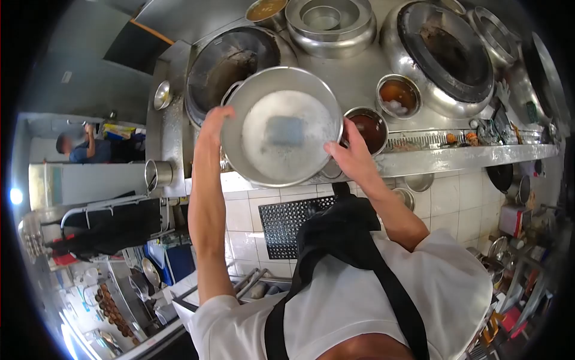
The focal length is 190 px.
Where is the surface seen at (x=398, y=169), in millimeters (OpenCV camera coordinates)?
(334, -26, 540)

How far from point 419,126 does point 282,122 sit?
519 millimetres

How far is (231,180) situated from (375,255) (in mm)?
622

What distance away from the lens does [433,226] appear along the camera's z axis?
3.947 feet

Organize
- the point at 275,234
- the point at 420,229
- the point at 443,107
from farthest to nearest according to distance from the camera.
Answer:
the point at 275,234, the point at 443,107, the point at 420,229

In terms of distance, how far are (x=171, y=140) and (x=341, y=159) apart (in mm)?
928

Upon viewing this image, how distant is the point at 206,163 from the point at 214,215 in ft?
0.351

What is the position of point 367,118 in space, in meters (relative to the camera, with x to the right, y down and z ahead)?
(0.243, -0.201, 0.577)

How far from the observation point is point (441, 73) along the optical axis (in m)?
0.399

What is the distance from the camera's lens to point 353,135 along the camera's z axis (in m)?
0.334

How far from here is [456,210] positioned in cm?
108.0

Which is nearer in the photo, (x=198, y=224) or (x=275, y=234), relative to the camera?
(x=198, y=224)

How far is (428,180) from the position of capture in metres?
1.022

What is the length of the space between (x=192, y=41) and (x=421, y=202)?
6.489ft

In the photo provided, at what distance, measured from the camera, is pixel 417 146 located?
0.568 metres

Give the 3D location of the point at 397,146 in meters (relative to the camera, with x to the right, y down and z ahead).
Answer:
(0.366, -0.113, 0.591)

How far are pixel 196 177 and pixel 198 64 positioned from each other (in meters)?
0.665

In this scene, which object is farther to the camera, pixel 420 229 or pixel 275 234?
pixel 275 234

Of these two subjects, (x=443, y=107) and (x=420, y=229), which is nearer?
(x=420, y=229)

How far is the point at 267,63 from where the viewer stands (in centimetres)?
57.2

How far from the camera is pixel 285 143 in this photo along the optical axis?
473 millimetres

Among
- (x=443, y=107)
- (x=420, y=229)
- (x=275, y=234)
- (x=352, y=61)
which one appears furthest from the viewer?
(x=275, y=234)

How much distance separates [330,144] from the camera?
1.079 feet
